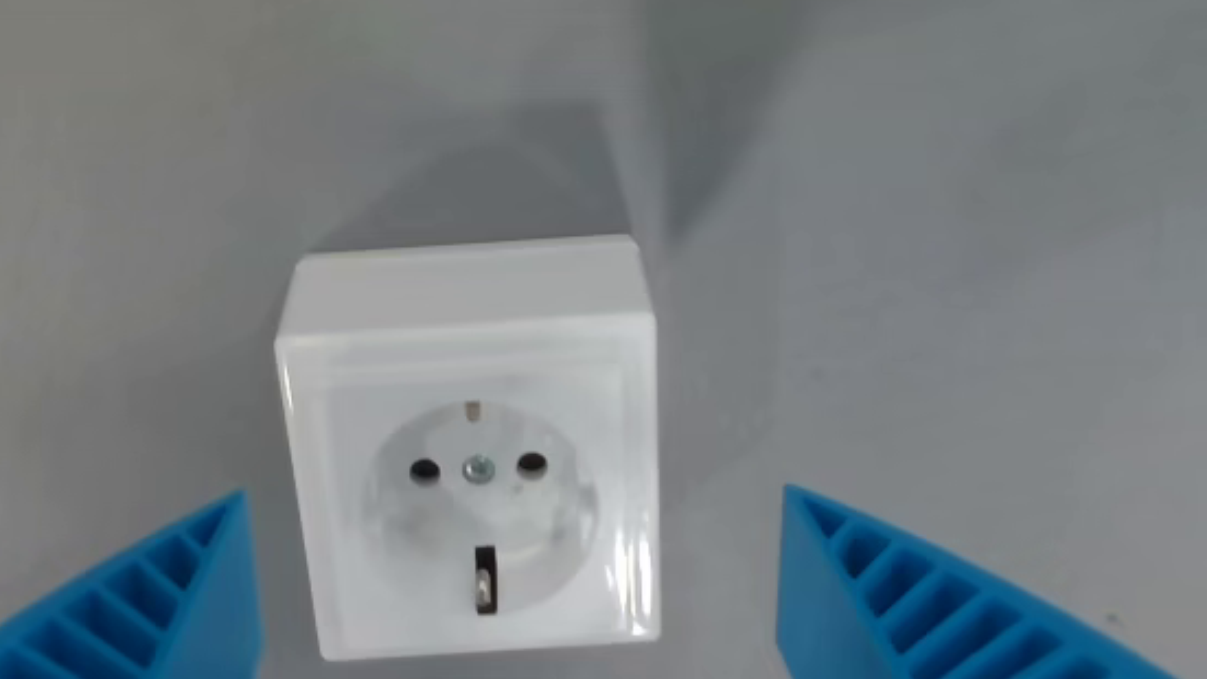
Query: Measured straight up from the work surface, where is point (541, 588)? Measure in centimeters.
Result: 4.6 cm.
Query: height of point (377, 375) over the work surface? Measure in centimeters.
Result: 4.7 cm.
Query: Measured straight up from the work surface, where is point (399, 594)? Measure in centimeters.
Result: 4.7 cm.
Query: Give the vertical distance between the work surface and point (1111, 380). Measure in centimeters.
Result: 0.0 cm.
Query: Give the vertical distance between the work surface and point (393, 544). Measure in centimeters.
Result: 4.3 cm.
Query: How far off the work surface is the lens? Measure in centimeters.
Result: 24.6 cm.
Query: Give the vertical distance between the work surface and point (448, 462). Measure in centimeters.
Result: 3.2 cm.
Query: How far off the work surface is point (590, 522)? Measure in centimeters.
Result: 4.7 cm.
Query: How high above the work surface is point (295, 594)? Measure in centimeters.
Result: 0.0 cm.
